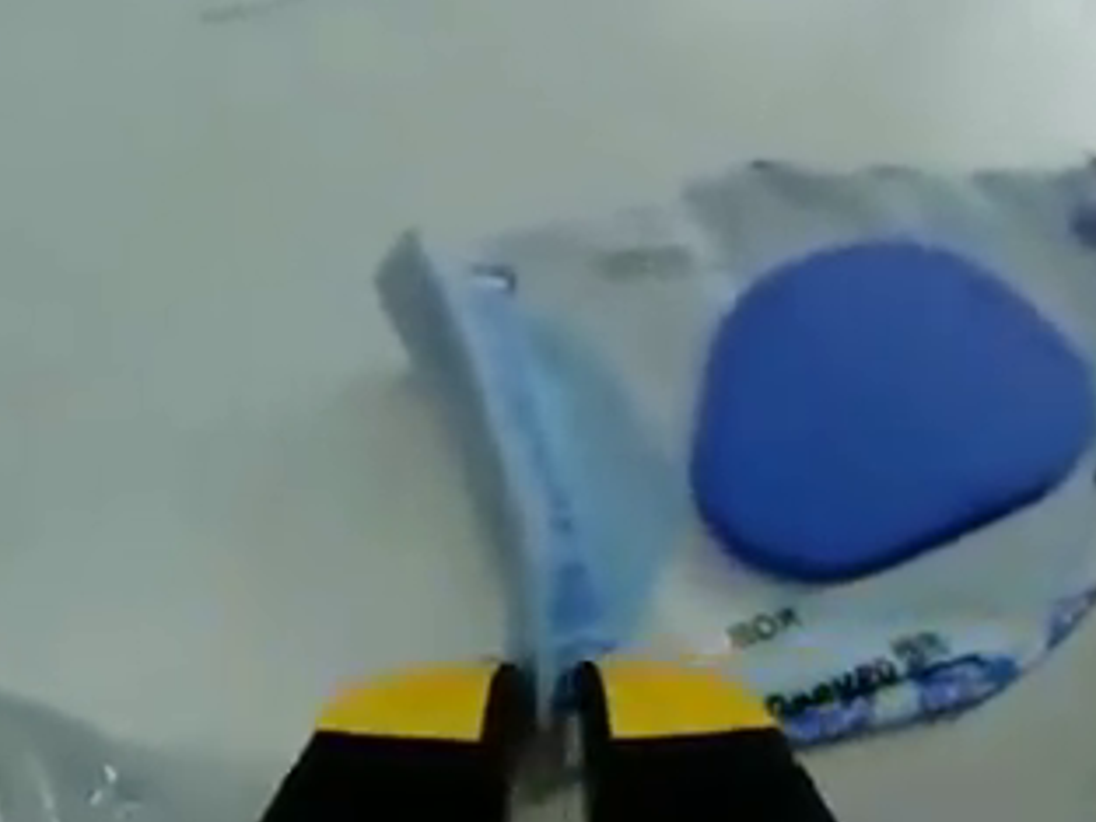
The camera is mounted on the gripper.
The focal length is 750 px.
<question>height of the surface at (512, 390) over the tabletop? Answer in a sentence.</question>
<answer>Measured up from the tabletop, the surface at (512, 390) is at 1.8 cm.</answer>
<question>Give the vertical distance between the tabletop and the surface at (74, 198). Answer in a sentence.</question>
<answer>Relative to the tabletop, the height of the surface at (74, 198) is 0.0 cm.</answer>
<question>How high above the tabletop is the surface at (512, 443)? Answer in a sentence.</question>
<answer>Relative to the tabletop, the height of the surface at (512, 443) is 1.7 cm.</answer>
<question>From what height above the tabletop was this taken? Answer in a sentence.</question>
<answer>The camera is 14.4 cm above the tabletop.</answer>
